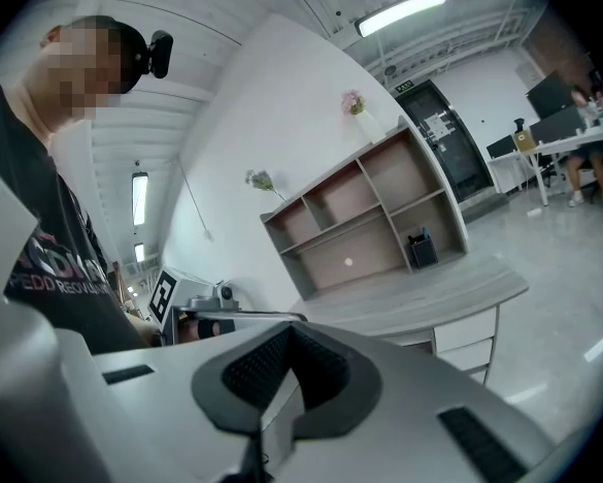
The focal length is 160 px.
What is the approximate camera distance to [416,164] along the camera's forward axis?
52.6 centimetres

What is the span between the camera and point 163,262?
311.7 cm

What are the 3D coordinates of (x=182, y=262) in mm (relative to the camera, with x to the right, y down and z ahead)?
(-1968, 346, 2160)

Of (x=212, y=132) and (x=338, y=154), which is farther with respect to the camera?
(x=212, y=132)

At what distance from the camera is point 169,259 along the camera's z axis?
2.632 m

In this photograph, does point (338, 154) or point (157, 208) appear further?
point (157, 208)

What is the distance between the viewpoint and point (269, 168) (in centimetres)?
90.6

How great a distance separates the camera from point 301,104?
0.701 m

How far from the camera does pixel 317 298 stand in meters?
0.787

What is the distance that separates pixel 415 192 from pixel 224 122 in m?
1.401

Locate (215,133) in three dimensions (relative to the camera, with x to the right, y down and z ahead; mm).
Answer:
(-719, -936, 1069)

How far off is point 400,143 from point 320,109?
438 mm

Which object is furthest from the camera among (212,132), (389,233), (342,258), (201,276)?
(201,276)

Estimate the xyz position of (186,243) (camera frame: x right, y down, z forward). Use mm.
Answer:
(-1633, 14, 1870)

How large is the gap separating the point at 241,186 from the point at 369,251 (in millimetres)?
954

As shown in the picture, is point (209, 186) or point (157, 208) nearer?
point (209, 186)

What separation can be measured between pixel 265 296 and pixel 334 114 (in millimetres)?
1341

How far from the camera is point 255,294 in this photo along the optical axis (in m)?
1.311

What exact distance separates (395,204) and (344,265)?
1.250 feet

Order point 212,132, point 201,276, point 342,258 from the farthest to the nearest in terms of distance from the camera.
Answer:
point 201,276
point 212,132
point 342,258

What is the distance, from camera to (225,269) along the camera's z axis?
1.468 meters

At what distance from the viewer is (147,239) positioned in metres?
2.496

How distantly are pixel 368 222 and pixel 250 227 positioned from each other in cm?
81.2
